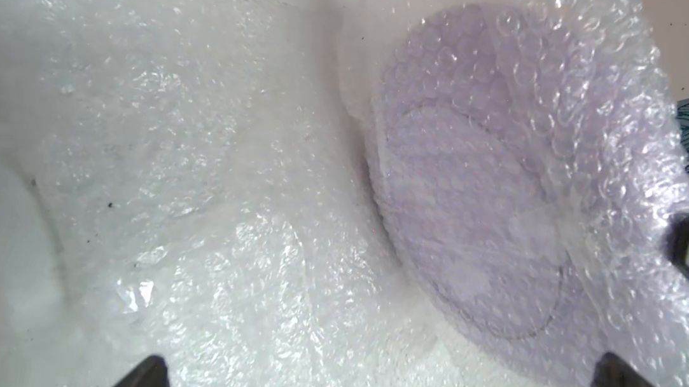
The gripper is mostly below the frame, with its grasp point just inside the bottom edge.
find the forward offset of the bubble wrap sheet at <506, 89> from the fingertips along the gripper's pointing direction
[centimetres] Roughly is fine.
Roughly 11 centimeters
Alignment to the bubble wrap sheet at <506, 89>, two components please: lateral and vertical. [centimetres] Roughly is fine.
Right: 5 centimeters, up: 2 centimeters
